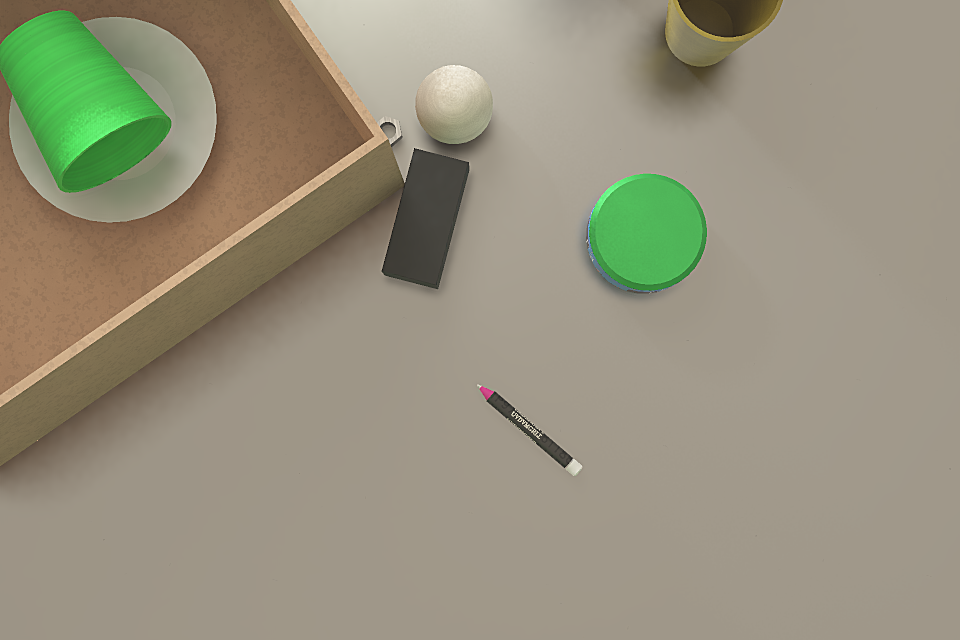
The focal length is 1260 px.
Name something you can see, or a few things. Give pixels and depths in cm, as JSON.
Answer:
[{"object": "ball", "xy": [454, 104], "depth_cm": 88.8}, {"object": "block", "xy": [426, 218], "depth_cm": 90.8}]

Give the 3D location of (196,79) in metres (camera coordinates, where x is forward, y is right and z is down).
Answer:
(0.928, -0.209, -0.177)

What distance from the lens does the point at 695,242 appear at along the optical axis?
90.3 centimetres

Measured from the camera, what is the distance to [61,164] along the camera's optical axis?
0.856 meters

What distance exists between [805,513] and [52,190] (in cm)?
60.1

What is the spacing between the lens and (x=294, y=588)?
36.37 inches

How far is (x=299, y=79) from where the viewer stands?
94.4cm

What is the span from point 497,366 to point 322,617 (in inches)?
8.83

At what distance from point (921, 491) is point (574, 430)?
10.20 inches

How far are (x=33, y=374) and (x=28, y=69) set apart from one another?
0.750 feet

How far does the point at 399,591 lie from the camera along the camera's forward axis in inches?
36.36

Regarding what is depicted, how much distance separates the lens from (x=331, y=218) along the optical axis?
880 mm

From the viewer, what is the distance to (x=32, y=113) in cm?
86.4

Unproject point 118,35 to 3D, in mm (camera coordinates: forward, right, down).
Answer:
(932, -268, -211)

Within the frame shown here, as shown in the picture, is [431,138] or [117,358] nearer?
[117,358]

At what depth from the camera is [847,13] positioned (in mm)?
949

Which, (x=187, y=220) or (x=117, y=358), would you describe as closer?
(x=117, y=358)

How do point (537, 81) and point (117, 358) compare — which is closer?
point (117, 358)
